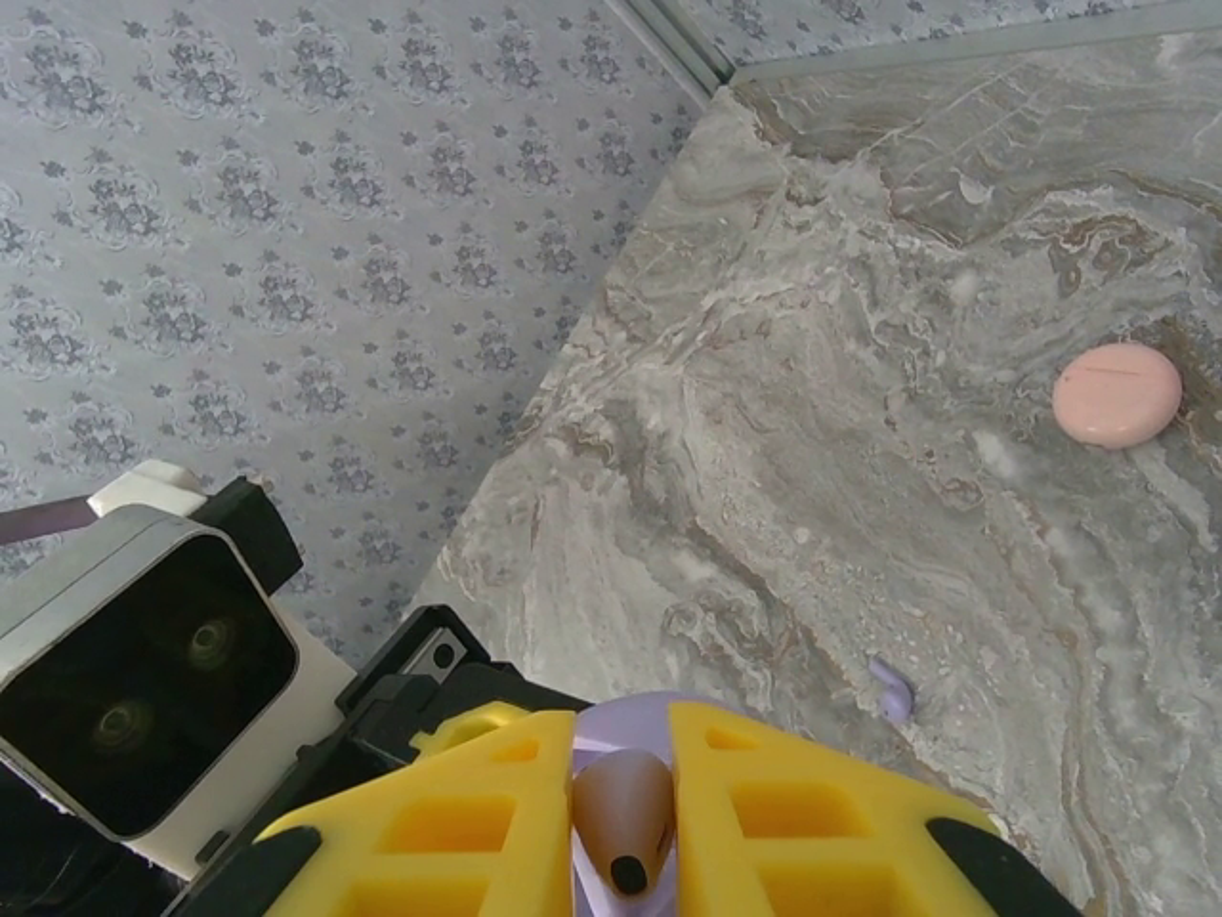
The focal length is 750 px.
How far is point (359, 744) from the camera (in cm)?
15.3
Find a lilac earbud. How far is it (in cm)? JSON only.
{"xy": [898, 702], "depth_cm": 34.8}
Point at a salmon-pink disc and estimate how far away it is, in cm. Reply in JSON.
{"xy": [1117, 392], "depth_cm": 32.7}
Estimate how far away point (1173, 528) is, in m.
0.310
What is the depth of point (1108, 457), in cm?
33.9
